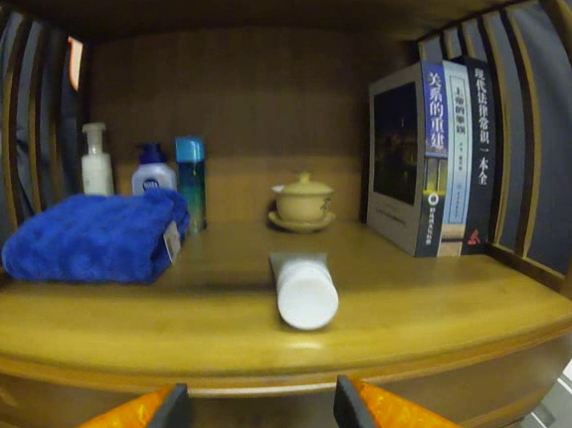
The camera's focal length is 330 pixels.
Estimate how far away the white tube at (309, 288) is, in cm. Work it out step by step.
Real span ≈ 3.5 cm
Endpoints: (275, 294), (334, 285)
Span in the image = √((334 - 275)² + (294 - 285)²) = 60 px
Depth = focal length · real span / span in the image = 330 · 3.5 / 60 = 19.2 cm
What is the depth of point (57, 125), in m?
0.334
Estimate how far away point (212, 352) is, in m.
0.178
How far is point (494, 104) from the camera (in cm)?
25.3
